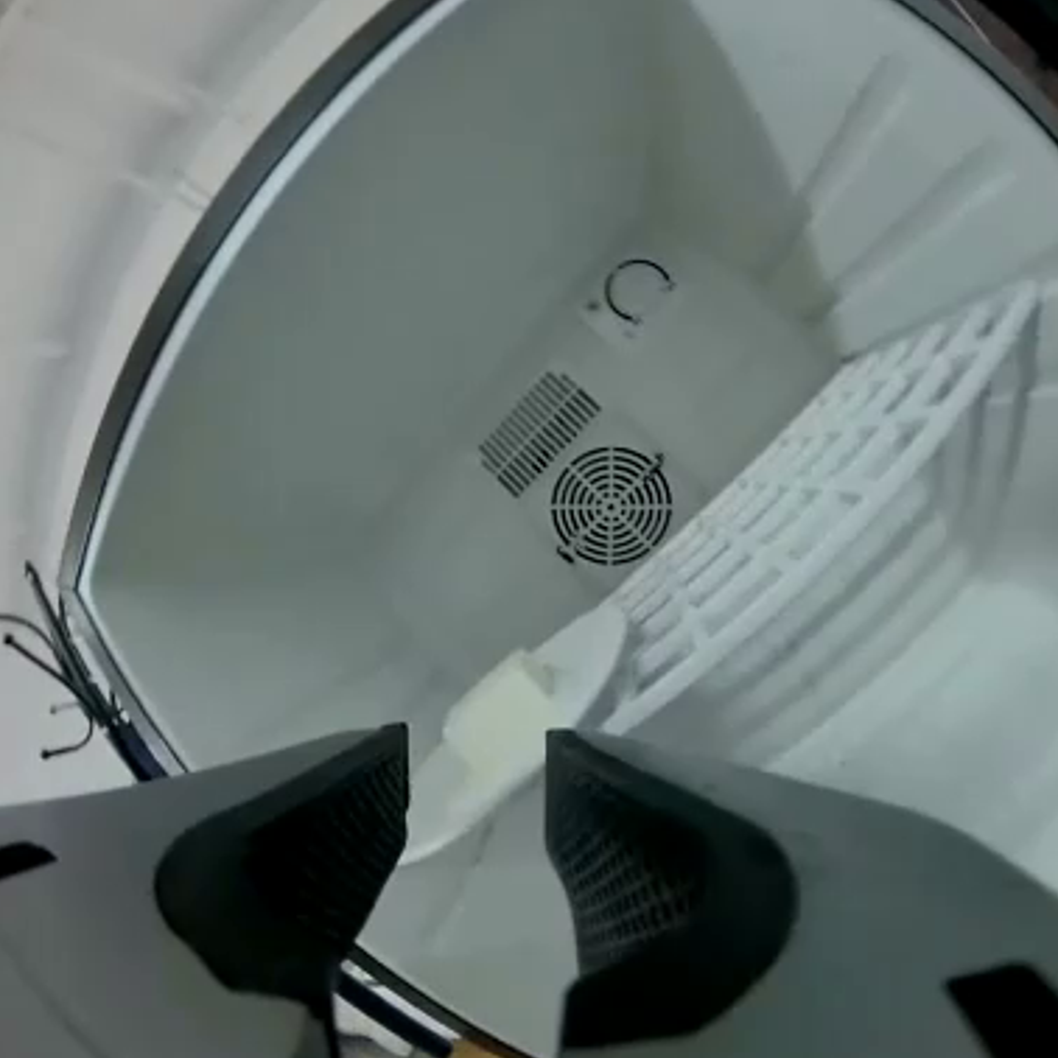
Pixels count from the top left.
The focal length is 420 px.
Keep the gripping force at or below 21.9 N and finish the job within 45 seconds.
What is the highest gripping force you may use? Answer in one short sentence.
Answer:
The highest gripping force I may use is 21.9 N.
please estimate depth for the round fan grille seen at 605,499
Report lengths in mm. Use a full sentence.
Answer:
The distance between the lens and the round fan grille seen at 605,499 is 294 mm.
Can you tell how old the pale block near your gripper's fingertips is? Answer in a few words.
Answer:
No, can't tell its age
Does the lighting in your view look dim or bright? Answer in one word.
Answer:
Dim
Looking at this photo, what's the depth of the open white fridge seen at 410,359, in mm? Use a full sentence.
Answer:
From the viewpoint of this photo, the open white fridge seen at 410,359 is 239 mm away.
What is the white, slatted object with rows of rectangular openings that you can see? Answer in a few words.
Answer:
A white plastic rack
